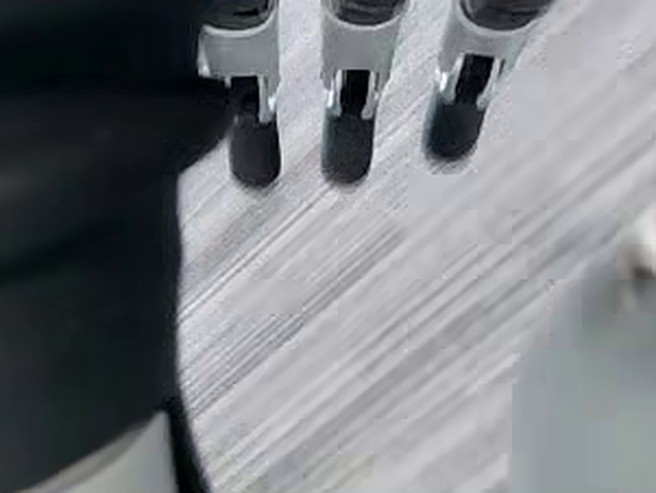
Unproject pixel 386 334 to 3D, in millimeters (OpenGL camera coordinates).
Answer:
(54, -82, -627)

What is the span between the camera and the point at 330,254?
662 millimetres

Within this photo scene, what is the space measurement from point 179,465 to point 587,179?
1.779 ft

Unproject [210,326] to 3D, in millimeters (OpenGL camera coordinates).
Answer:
(-128, -85, -717)

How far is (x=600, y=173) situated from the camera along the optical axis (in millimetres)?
554

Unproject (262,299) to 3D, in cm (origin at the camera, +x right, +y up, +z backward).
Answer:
(-6.9, -5.5, -69.1)

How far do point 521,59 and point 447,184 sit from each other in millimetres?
130

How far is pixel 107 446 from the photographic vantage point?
6.4 centimetres

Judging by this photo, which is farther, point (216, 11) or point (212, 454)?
point (212, 454)

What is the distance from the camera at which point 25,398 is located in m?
0.058

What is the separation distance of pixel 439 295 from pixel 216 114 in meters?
0.561

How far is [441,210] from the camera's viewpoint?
2.015 feet

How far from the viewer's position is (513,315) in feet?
1.890

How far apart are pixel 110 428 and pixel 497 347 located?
1.795 feet

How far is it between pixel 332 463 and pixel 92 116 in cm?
62.7

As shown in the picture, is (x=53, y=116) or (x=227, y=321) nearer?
(x=53, y=116)

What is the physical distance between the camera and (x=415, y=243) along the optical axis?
623 millimetres

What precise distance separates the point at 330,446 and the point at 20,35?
0.630 m

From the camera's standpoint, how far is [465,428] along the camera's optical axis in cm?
58.7

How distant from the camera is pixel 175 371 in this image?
0.235ft
